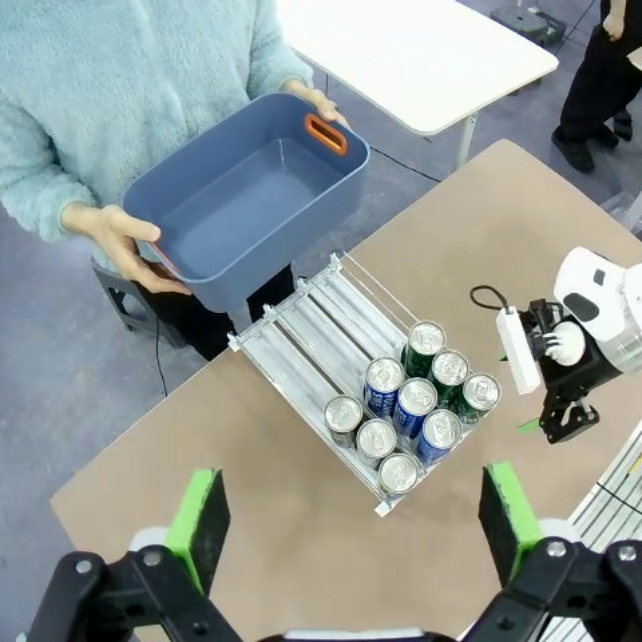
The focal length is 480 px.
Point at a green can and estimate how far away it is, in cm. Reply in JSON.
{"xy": [450, 371], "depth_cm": 63.2}
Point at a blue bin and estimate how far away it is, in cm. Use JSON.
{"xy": [256, 187], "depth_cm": 65.3}
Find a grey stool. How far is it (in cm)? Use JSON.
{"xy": [141, 320], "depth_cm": 175.1}
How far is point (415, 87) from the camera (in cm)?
109.5
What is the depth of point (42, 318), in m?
1.774
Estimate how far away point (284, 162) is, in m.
0.675
